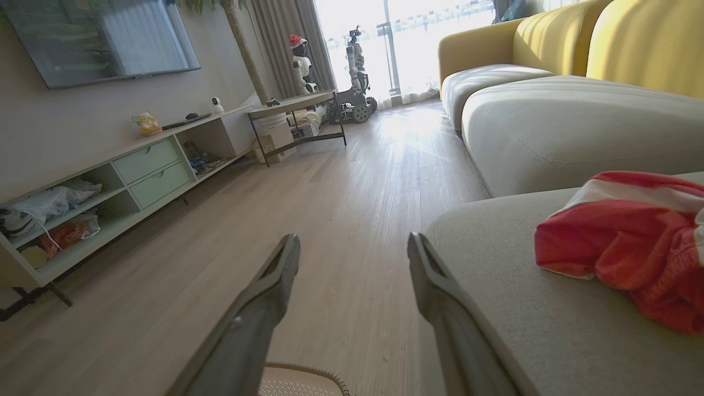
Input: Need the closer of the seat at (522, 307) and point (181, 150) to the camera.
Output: The seat at (522, 307)
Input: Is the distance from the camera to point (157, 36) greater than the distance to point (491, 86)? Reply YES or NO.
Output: YES
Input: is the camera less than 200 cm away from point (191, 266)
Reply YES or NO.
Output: YES
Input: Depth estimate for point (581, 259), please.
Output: Approx. 27 cm
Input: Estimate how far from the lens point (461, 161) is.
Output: Approx. 153 cm
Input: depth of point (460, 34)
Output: Approx. 249 cm
